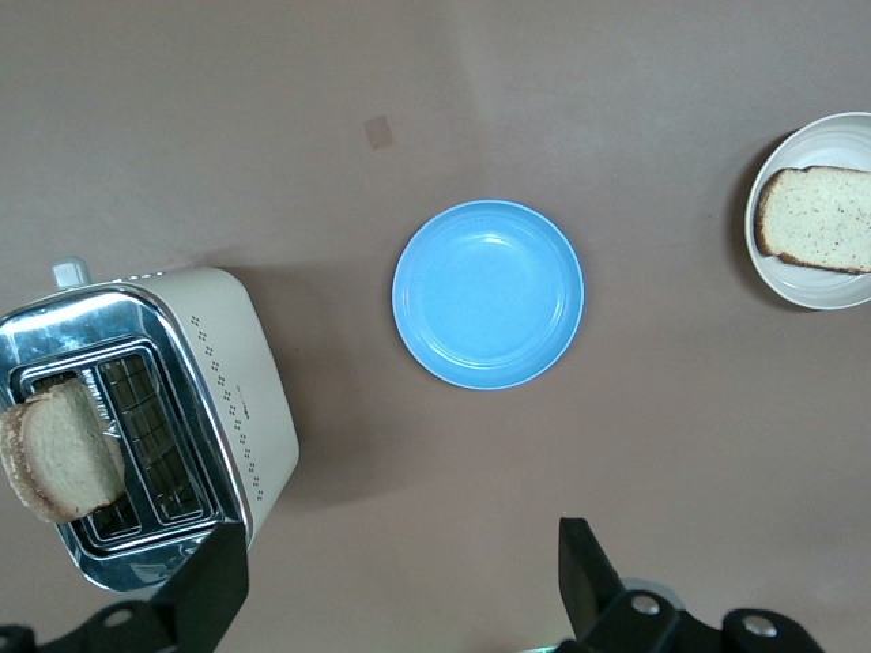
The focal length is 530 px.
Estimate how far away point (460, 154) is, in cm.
54.1
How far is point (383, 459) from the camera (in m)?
0.605
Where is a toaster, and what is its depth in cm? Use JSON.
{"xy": [168, 347], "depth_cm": 39.0}
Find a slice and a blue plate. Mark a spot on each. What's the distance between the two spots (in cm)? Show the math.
Slice: pixel (811, 210), depth ≈ 54.5 cm
Blue plate: pixel (487, 282), depth ≈ 55.9 cm
Difference in the image plane ≈ 34.5 cm
Depth difference = 55.9 − 54.5 = 1.4 cm
Distance = √(difference in the image plane² + depth difference²) = √(34.5² + 1.4²) = 34.5 cm
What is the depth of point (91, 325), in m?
0.384
